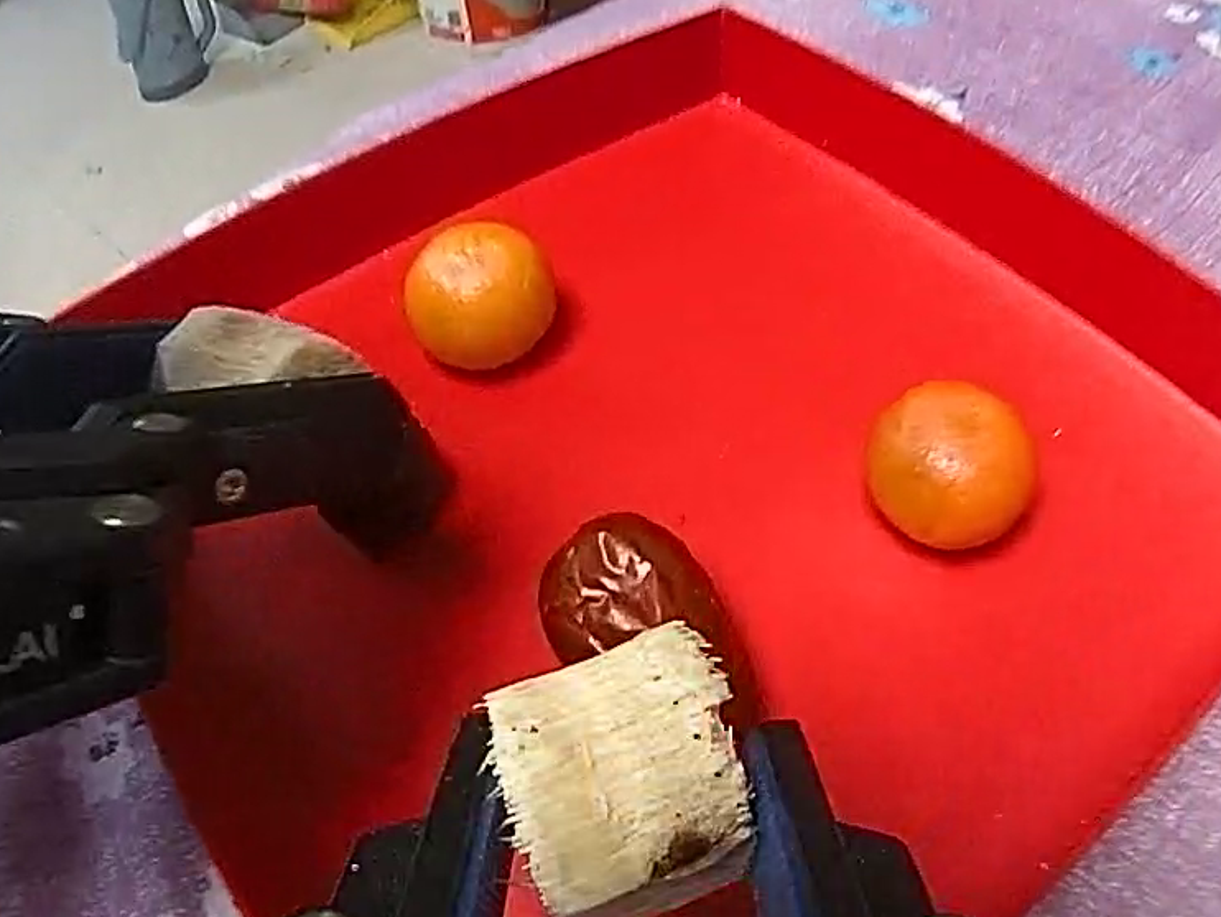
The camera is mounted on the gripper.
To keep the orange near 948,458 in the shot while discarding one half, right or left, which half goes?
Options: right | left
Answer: left
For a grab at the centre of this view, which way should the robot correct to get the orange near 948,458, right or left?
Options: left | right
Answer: right
